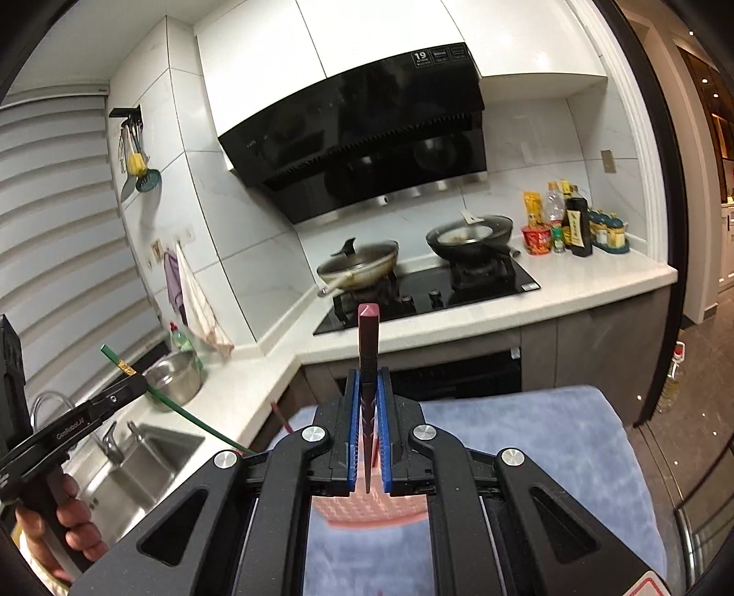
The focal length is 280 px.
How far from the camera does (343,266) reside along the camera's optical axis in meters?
0.999

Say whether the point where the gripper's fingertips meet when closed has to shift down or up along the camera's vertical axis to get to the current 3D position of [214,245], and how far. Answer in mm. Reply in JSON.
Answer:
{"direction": "up", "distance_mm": 237}

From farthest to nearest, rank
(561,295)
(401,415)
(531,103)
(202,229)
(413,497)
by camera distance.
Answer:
(531,103), (202,229), (561,295), (413,497), (401,415)

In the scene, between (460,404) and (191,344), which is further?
(191,344)

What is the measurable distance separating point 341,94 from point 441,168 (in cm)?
49.0

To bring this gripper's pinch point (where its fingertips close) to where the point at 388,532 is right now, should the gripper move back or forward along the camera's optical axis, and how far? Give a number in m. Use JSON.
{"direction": "forward", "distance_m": 0.192}

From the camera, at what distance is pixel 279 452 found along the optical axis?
6.8cm

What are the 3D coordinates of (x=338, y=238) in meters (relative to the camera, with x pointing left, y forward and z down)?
(0.144, 1.311, -0.330)

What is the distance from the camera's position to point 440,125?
2.685ft

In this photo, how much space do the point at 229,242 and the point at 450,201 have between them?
90.5 centimetres

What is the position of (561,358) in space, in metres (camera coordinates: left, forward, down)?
(-0.594, 0.723, 0.155)

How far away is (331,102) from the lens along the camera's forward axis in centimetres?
72.0

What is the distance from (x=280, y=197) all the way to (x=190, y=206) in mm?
436

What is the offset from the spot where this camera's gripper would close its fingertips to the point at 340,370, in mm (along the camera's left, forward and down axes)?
(91, 756, 160)

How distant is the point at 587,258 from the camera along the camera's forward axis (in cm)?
81.1

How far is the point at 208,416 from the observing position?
26.25 inches

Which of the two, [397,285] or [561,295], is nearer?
[561,295]

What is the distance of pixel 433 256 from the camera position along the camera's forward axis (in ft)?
4.086

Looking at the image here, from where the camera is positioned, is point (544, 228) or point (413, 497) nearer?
point (413, 497)

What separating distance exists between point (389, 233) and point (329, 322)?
0.514 metres

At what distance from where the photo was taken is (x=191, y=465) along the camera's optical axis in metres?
0.485

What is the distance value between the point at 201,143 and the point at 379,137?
2.064ft

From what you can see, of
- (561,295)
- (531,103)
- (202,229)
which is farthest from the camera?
(531,103)

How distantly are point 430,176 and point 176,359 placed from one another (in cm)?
122.3

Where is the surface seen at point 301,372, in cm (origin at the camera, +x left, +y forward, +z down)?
(21.9, 88.8, 20.8)

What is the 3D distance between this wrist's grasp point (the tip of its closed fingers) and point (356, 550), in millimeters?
362

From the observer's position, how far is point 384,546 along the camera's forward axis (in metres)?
0.299
